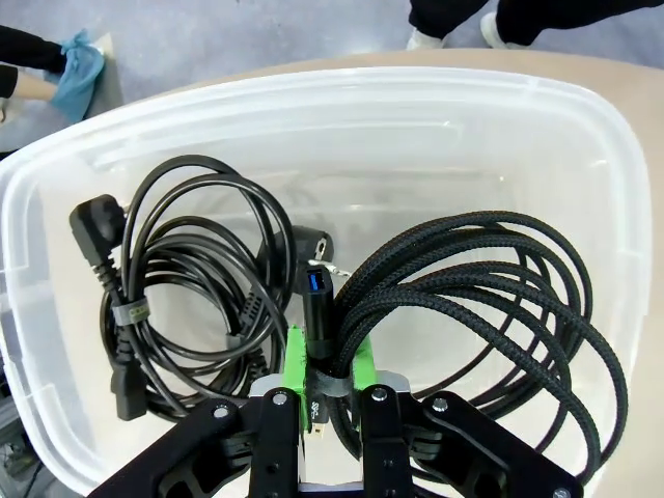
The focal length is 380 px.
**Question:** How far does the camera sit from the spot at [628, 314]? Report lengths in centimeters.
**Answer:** 11.8 centimeters

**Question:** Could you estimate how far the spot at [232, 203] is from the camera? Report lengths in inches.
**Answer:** 9.4 inches

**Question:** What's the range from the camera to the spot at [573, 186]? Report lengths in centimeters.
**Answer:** 14.4 centimeters

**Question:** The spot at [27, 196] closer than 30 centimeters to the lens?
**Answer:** yes

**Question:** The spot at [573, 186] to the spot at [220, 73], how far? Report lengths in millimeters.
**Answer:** 1228 millimeters

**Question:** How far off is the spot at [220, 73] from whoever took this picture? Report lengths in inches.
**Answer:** 44.0 inches

